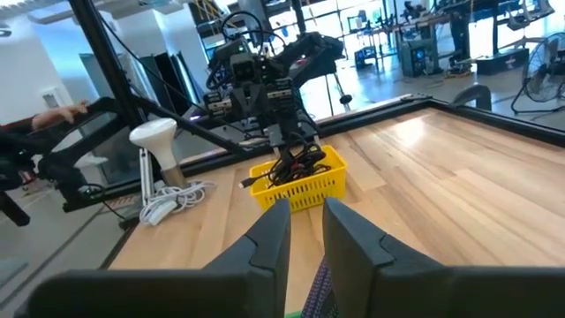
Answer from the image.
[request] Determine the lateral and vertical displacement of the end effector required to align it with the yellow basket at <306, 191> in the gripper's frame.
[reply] 2.9 cm to the right / 14.1 cm down
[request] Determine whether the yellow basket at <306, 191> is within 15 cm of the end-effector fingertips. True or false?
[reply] false
